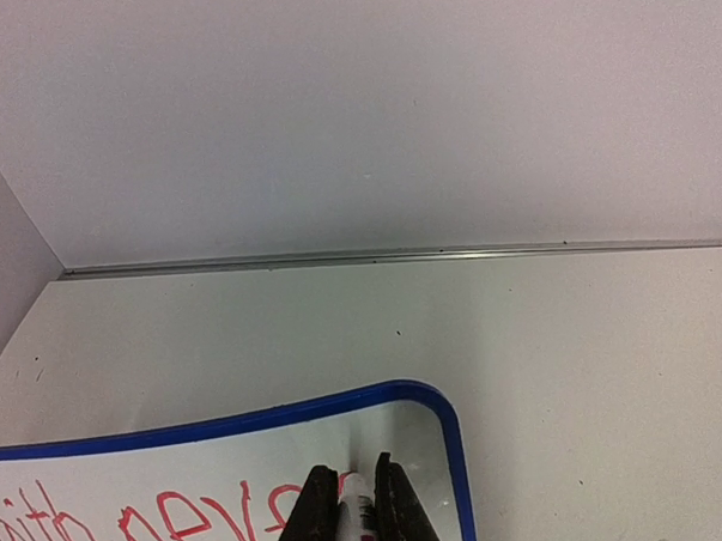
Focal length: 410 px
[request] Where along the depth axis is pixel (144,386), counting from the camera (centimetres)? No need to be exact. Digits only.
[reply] 40
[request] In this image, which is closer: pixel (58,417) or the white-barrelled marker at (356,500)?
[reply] white-barrelled marker at (356,500)
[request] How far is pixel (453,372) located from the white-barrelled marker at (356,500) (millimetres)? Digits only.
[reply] 284
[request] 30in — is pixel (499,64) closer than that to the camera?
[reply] Yes.
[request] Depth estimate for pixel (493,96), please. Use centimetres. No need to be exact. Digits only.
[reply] 36
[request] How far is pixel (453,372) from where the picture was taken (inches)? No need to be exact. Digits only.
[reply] 14
